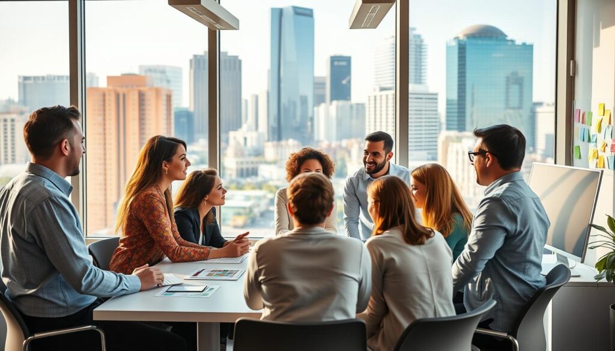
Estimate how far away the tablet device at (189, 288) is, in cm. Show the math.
Endpoints: (168, 288), (206, 288)
Physical span ≈ 16.9 cm
Span in pixels = 206 - 168 = 38 px
Focal length ≈ 590 px
Depth = focal length × physical span / span in pixels = 590 × 16.9 / 38 = 262.4 cm
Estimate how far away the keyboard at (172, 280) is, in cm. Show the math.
Endpoints: (162, 282), (182, 282)
Physical span ≈ 9.5 cm
Span in pixels = 182 - 162 = 20 px
Depth = focal length × physical span / span in pixels = 590 × 9.5 / 20 = 280.2 cm
